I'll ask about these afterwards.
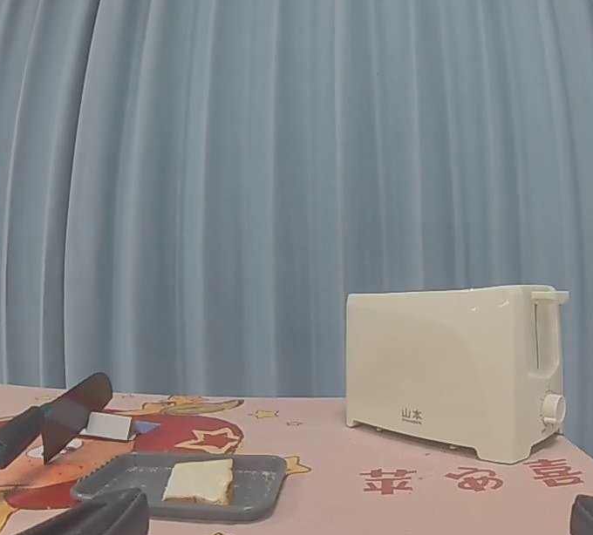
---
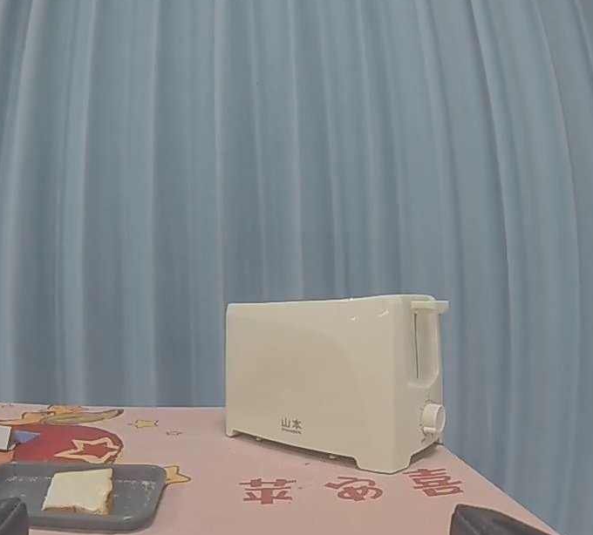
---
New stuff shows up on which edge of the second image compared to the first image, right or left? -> Right.
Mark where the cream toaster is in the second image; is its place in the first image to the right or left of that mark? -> Right.
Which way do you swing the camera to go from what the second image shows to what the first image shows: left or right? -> Left.
